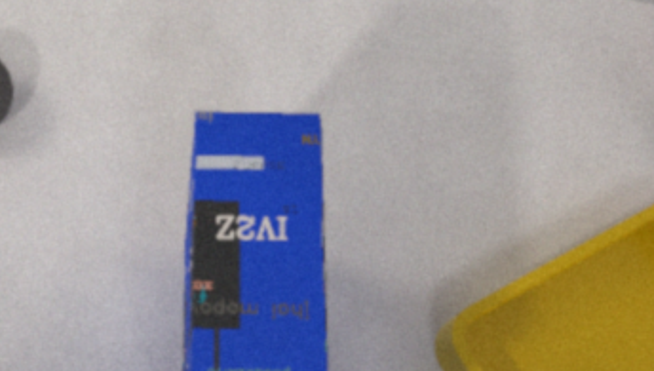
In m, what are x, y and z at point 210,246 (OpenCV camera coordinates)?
(-0.050, 0.026, 0.414)

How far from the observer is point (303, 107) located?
2.193ft

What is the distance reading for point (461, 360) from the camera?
1.921 ft

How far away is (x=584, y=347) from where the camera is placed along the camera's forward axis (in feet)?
2.091

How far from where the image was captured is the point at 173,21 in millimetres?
676

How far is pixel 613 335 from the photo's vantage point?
2.110ft

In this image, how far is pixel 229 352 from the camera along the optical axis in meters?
0.399

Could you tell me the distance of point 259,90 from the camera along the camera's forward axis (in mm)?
668

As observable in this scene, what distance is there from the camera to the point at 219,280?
1.344ft

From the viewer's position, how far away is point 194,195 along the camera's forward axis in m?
0.422
